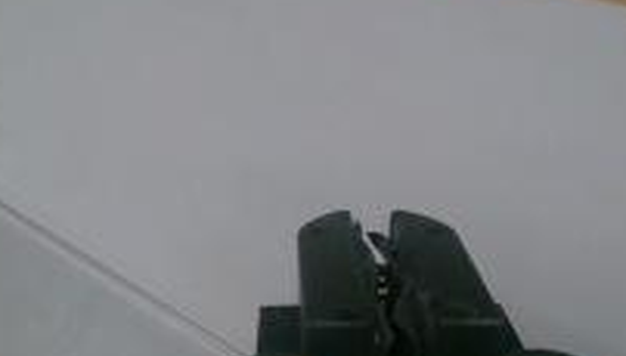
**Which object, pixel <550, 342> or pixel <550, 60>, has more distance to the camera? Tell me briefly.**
Pixel <550, 60> is further away.

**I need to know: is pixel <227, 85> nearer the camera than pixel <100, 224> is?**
no

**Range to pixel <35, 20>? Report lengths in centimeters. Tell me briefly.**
Roughly 27.7 centimetres.

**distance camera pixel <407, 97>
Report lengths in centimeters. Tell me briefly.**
I'd say 21.0 centimetres.

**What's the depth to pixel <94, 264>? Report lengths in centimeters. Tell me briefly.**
The depth is 18.7 centimetres.

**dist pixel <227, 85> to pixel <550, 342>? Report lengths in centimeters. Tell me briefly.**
13.3 centimetres or so.

